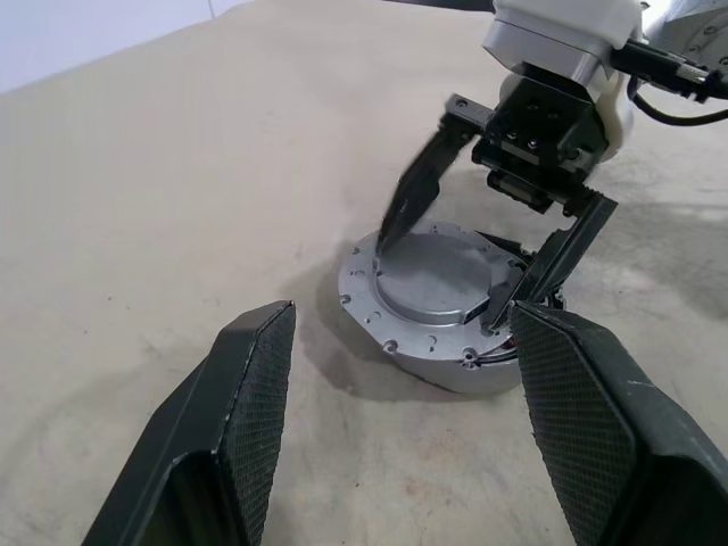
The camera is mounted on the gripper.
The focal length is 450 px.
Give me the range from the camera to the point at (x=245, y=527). Approximately 2.6 inches.
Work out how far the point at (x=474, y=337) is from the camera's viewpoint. Approximately 7.6 inches.
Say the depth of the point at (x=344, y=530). Approximately 6.6 inches.
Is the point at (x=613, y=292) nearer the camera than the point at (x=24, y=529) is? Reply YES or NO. NO.
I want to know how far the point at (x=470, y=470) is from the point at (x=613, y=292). Approximately 5.3 inches.
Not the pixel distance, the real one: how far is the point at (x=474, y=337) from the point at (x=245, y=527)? Approximately 5.6 inches.
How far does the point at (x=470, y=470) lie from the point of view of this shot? Approximately 7.1 inches.
